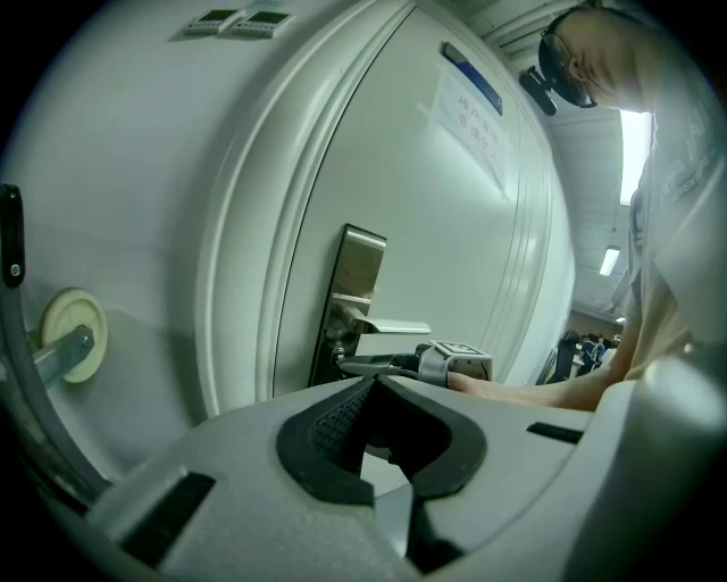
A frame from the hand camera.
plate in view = true
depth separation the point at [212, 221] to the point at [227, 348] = 0.043 meters
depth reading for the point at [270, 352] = 0.233 meters
